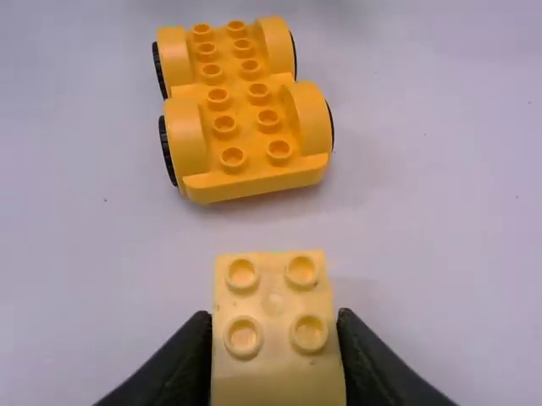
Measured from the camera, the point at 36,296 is 10.7 cm away.
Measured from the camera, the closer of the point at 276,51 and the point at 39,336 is the point at 39,336.
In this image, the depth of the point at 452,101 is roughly 16.6 cm.
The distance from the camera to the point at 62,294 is 10.7 cm.
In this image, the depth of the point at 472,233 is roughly 12.4 cm.
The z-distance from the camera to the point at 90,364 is 9.6 cm.
